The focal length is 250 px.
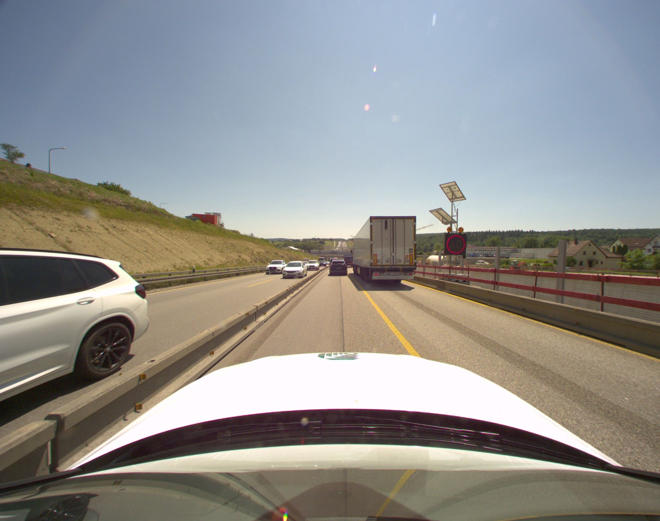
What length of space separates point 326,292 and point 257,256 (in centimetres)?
4257

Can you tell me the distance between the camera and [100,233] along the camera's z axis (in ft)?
63.4

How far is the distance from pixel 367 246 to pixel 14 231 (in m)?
19.9

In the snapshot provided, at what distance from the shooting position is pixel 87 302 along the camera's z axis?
3.03 meters

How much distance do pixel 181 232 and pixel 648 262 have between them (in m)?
86.0

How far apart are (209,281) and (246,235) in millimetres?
49389

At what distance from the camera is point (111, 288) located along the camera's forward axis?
3.45m

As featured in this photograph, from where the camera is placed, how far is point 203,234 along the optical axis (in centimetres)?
3939

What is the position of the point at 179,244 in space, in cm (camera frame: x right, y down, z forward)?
(-1760, -160, 2807)

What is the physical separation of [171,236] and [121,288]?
30.3 metres

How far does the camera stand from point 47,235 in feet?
50.0

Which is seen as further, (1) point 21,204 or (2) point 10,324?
(1) point 21,204

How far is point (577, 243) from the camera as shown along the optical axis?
2808 inches

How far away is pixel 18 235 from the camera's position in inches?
535

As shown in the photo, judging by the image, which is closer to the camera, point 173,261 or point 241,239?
point 173,261

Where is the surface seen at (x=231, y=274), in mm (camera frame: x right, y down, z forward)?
(-9765, 1455, 23376)

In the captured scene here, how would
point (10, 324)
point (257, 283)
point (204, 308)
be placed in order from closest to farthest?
point (10, 324), point (204, 308), point (257, 283)

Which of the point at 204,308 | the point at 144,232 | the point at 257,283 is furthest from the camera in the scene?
the point at 144,232

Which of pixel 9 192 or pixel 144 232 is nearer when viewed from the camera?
pixel 9 192

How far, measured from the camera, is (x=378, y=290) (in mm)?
12346

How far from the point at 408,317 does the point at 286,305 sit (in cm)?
404

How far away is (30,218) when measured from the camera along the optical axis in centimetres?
1559

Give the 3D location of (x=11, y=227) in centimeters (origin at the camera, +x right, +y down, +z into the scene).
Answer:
(-1810, -176, 1381)
